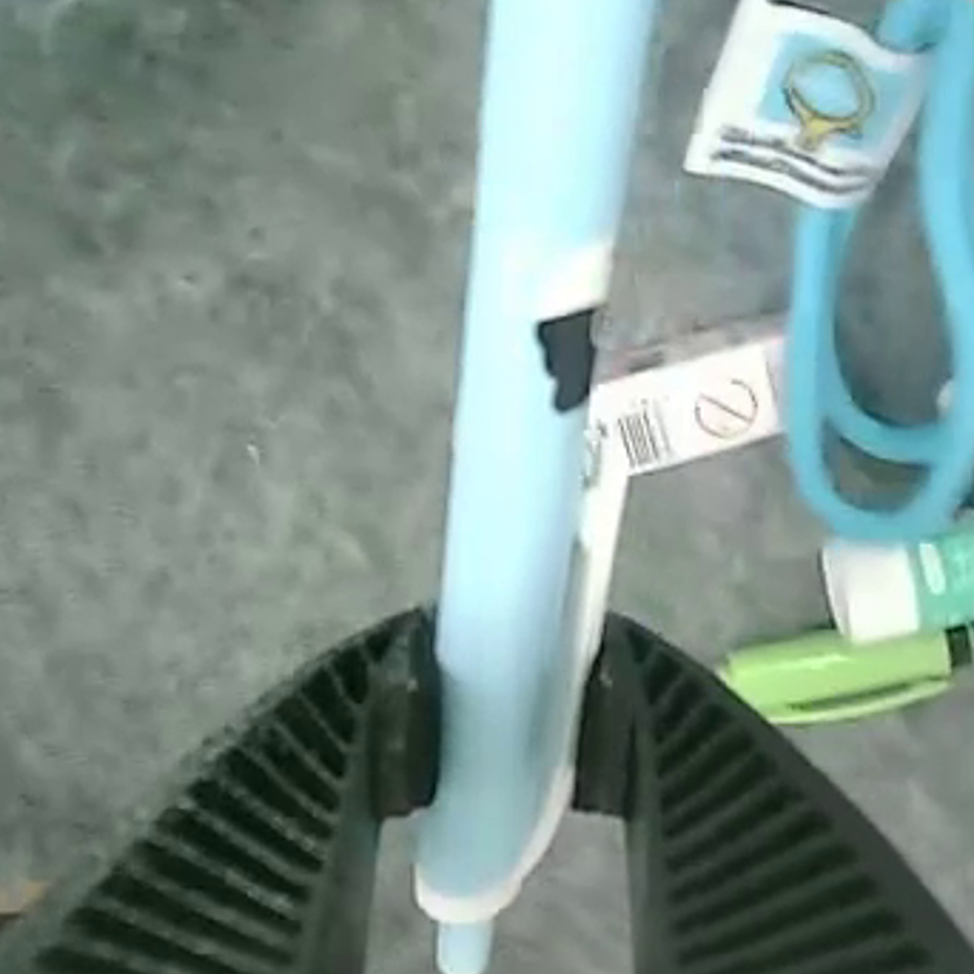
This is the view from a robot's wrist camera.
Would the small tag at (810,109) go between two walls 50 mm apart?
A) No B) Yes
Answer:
B)
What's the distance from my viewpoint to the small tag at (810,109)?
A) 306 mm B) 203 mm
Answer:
B)
